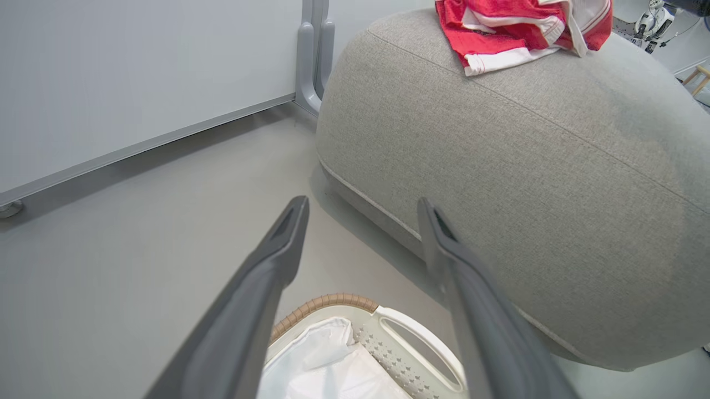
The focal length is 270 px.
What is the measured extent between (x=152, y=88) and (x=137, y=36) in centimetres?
7.9

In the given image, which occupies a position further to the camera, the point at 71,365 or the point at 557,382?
the point at 71,365

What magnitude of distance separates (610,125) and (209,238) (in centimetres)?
54.5

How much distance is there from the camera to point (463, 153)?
0.297 meters

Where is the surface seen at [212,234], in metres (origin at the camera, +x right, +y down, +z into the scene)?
(-0.241, 0.075, 0.448)

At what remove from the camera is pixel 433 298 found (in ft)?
1.496

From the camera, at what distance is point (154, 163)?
52.2cm

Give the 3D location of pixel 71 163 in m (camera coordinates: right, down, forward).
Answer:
(-0.429, -0.040, 0.385)

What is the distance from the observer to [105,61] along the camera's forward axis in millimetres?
351

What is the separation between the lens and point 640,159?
24.1cm

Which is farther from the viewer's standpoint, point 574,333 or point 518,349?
point 574,333

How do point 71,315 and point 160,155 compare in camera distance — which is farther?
point 160,155

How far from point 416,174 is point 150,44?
42.5 centimetres

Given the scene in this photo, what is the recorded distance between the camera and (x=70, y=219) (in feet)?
1.344

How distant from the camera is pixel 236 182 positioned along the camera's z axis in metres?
0.535

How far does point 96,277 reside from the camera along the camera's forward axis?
14.33 inches

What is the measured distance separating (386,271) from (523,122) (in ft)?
1.030

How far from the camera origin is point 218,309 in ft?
0.200

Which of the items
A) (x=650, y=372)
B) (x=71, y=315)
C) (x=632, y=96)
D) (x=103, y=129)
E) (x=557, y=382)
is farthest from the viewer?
(x=650, y=372)

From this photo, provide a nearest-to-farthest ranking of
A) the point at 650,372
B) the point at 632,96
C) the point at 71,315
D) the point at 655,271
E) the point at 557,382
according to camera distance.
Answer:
the point at 557,382
the point at 655,271
the point at 632,96
the point at 71,315
the point at 650,372

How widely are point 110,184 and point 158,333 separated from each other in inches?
11.93

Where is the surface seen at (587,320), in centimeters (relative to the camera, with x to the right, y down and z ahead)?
(26.0, 14.7, 29.2)

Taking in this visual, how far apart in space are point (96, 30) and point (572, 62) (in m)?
0.596
